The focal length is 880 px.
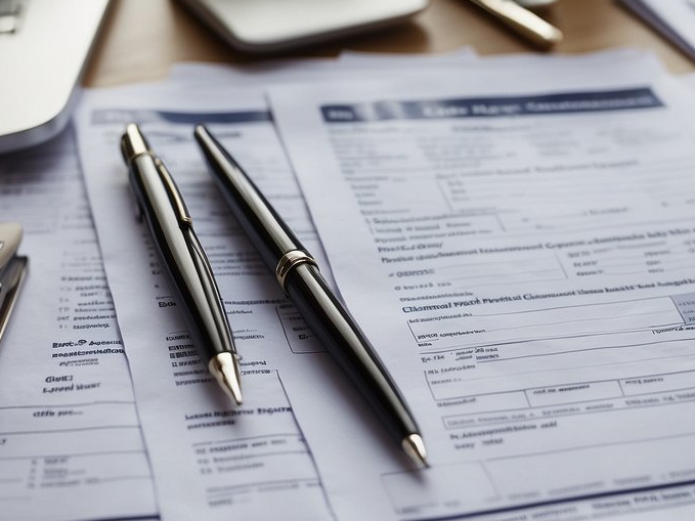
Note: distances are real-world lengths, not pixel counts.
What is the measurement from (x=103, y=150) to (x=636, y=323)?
34cm

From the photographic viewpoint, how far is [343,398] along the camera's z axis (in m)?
0.40

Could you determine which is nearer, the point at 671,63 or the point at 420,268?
the point at 420,268

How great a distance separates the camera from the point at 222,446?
1.25 ft

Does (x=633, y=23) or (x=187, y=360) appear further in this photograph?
(x=633, y=23)

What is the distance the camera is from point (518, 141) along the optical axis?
58 cm

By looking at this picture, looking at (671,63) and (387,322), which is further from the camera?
(671,63)

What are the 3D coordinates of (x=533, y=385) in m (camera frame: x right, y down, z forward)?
(0.09, 0.06, 0.41)

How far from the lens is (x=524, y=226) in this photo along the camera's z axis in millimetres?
505

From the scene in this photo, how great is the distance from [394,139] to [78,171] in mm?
198

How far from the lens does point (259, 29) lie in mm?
658

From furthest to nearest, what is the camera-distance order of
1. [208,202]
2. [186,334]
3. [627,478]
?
[208,202] > [186,334] > [627,478]

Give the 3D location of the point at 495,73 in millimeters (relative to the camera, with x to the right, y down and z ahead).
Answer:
(110, -139, 646)

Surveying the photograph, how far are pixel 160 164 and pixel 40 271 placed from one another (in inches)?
3.5

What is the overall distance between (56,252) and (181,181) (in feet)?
0.29

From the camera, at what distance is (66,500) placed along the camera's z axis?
36cm

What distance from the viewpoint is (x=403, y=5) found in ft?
2.27

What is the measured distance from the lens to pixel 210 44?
692 millimetres

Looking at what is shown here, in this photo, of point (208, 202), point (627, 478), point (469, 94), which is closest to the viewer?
point (627, 478)

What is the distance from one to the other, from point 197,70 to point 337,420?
13.7 inches

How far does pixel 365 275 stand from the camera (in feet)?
1.54

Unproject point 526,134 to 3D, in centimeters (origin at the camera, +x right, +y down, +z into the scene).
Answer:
(12, -8, 58)

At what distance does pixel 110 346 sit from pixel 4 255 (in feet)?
0.23
